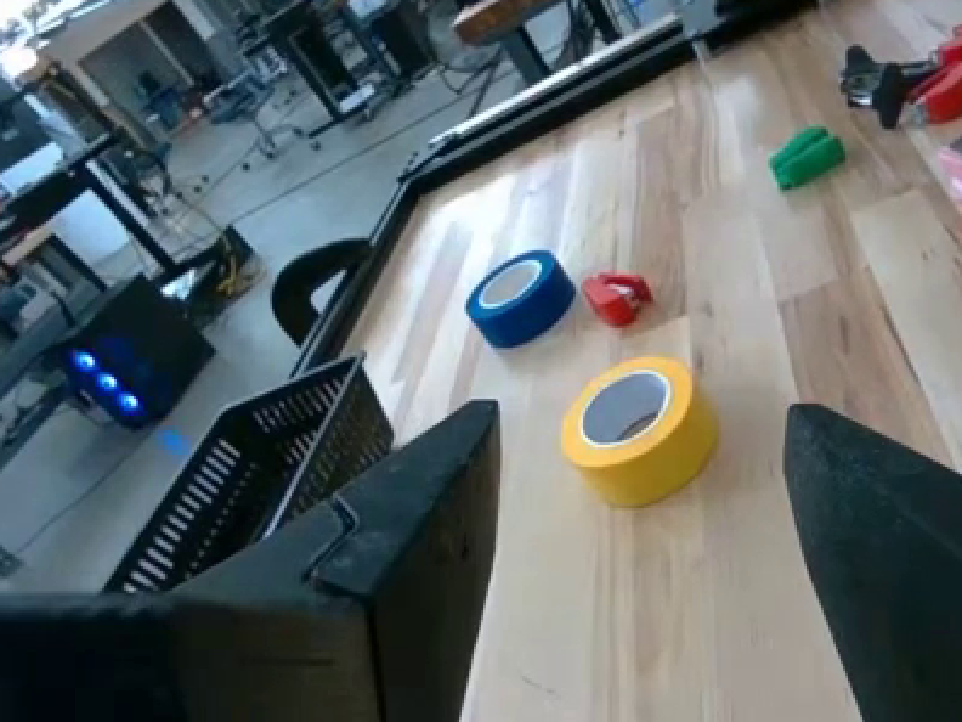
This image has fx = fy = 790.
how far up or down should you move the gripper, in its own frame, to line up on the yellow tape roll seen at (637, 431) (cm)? The gripper's vertical error to the yellow tape roll seen at (637, 431), expressed in its own frame, is 10 centimetres down.
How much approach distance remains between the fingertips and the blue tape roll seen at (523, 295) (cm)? Roughly 33 centimetres.
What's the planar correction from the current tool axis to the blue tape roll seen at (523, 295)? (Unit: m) To line the gripper up with the blue tape roll seen at (523, 295) in its own frame, it should move 0.05 metres to the left and 0.09 metres down.
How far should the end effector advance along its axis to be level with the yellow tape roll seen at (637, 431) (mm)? Looks like 187 millimetres.
